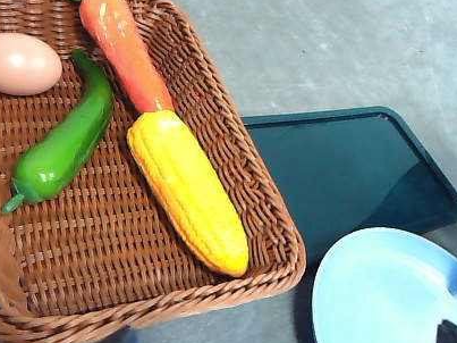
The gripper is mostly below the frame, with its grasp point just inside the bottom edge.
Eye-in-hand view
For alignment with the carrot near 104,13, would you move the gripper left or right?
Relative to the gripper, the carrot near 104,13 is on the left.
For alignment with the basket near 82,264, would you move the gripper left or right?
Relative to the gripper, the basket is on the left.
For alignment with the egg, would you move the gripper left or right?
Relative to the gripper, the egg is on the left.
For alignment with the plate near 387,285, would you move the gripper left or right?
Relative to the gripper, the plate near 387,285 is on the right.
For alignment with the green pepper, would you move the gripper left or right?
Relative to the gripper, the green pepper is on the left.
